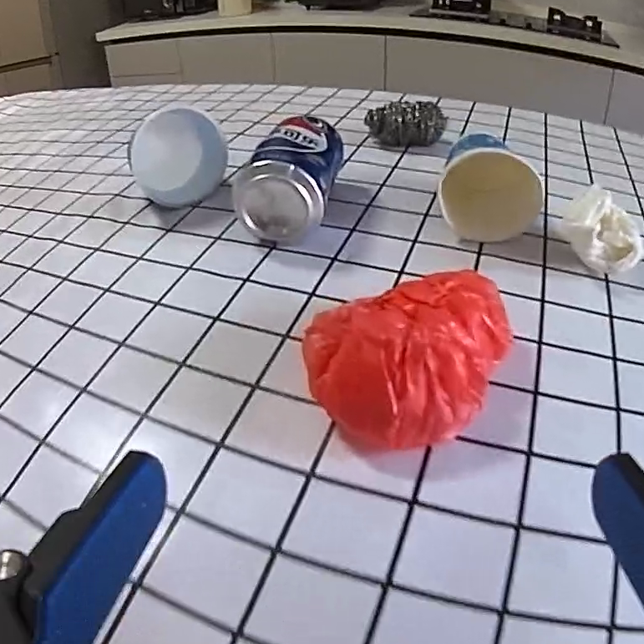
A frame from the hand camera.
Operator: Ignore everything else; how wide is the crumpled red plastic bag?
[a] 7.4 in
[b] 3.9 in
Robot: b
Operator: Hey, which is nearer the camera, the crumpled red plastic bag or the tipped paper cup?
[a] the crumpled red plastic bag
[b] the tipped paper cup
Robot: a
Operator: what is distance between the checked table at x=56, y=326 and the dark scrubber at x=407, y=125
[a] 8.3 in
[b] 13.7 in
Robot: b
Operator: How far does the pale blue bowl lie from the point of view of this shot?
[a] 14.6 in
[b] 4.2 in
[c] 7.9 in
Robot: a
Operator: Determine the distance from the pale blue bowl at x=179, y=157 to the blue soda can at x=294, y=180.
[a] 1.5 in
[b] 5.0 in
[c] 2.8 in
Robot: b
